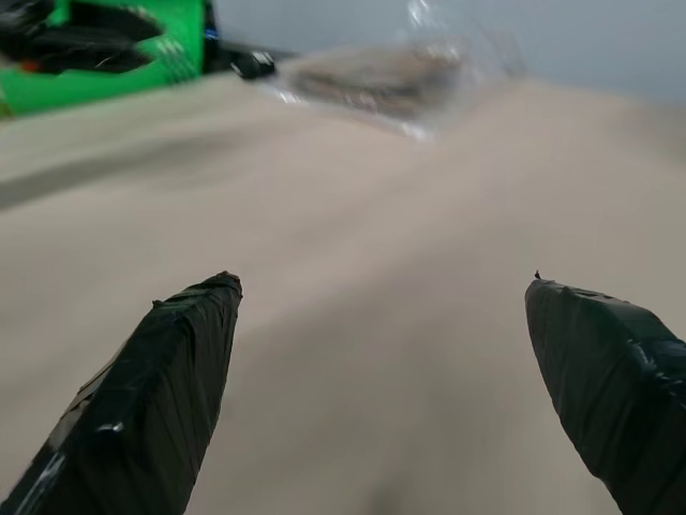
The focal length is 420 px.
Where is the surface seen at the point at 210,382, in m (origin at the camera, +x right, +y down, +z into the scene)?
(-0.025, 0.024, 0.081)

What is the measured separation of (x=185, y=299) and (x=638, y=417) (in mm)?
77

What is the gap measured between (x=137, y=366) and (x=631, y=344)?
0.074 m

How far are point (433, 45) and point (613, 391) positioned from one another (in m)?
0.614

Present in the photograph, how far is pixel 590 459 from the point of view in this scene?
0.238 ft

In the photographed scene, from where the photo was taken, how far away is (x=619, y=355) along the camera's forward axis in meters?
0.065

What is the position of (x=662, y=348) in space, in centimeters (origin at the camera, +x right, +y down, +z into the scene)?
(4.8, 1.4, 6.2)

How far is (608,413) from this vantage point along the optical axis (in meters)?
0.068

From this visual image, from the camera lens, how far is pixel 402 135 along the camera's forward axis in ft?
1.365

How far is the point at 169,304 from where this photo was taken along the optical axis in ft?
0.254

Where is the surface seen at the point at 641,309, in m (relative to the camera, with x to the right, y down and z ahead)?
(0.053, 0.009, 0.073)

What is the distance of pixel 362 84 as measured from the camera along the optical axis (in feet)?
1.593

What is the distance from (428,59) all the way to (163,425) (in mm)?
571

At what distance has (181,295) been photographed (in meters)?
0.082

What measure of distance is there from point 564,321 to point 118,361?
0.080 meters

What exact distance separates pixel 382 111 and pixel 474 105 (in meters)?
0.104

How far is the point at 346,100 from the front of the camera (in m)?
0.487

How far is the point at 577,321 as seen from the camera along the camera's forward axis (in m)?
0.078
